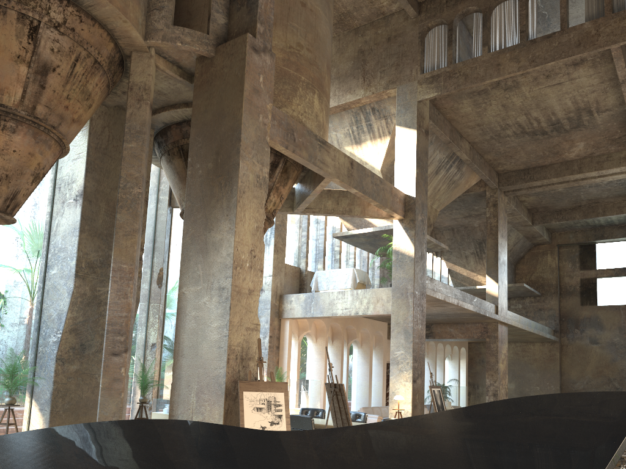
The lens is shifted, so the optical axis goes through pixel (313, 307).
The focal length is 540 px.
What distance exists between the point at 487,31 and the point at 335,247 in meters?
8.24

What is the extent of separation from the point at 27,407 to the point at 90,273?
2832cm

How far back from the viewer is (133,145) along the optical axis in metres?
7.86

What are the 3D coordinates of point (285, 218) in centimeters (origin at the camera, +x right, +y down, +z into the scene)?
(-86, -272, 1657)

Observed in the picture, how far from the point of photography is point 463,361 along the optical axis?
91.5 ft

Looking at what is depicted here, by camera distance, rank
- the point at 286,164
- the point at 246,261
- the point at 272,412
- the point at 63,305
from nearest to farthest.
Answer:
the point at 272,412 < the point at 246,261 < the point at 63,305 < the point at 286,164

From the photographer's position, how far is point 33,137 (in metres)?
7.34

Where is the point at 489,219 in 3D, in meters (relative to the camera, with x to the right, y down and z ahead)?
(6.51, -3.23, 19.82)

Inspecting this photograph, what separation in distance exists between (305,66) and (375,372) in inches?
505

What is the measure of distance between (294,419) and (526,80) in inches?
410

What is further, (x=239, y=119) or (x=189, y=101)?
(x=189, y=101)

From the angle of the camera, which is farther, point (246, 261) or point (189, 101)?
point (189, 101)

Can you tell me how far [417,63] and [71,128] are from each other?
9494mm

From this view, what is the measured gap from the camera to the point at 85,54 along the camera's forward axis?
7.44 metres

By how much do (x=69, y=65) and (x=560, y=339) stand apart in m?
25.3

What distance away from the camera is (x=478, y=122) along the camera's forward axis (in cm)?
1602

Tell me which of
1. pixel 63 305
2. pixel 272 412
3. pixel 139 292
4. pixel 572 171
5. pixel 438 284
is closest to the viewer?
pixel 272 412

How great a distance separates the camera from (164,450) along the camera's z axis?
807 mm

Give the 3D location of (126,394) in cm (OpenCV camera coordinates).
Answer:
(-264, 124, 761)

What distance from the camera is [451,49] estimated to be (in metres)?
13.5

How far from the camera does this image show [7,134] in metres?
7.09

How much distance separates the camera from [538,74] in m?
13.4

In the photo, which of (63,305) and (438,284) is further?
(438,284)
